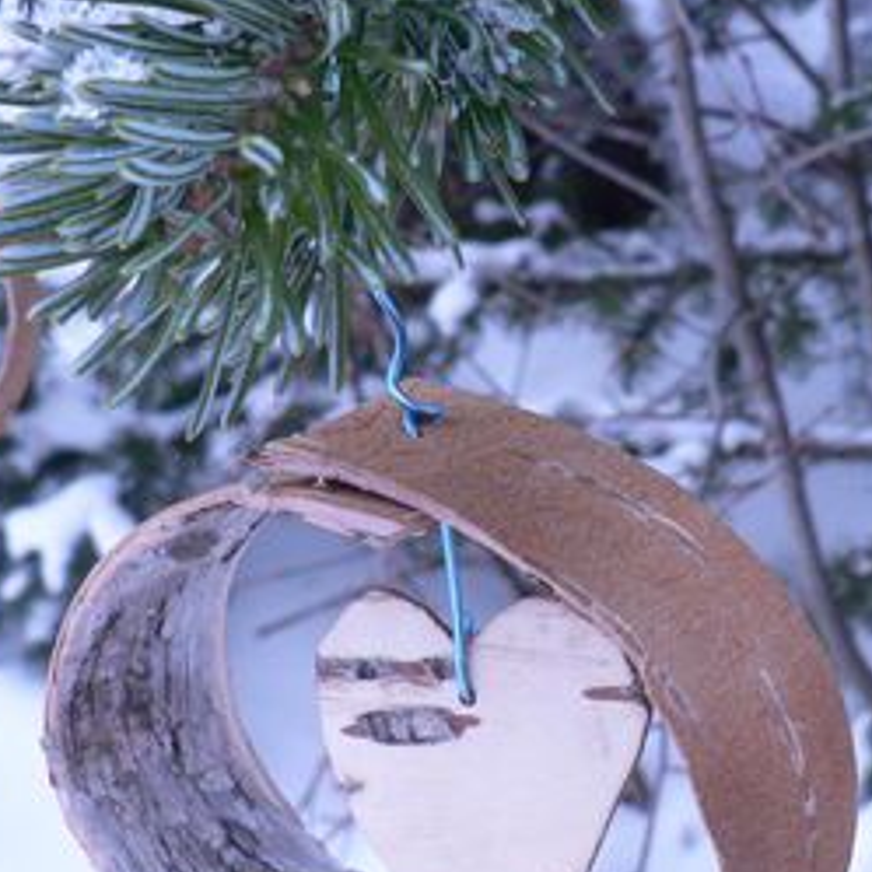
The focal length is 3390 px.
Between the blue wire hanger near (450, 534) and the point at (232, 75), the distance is 8.1 centimeters.
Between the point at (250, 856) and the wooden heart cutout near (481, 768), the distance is 5.1 centimeters.
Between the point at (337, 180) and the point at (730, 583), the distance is 8.8 centimeters.
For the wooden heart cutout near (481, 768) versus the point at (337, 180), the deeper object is the wooden heart cutout near (481, 768).
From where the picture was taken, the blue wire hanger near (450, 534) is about 44.2 centimeters away.
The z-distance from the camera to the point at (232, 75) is 38.5 centimeters.
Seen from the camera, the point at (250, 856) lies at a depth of 49.0 centimeters.
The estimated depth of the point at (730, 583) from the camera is 43.8 centimeters.
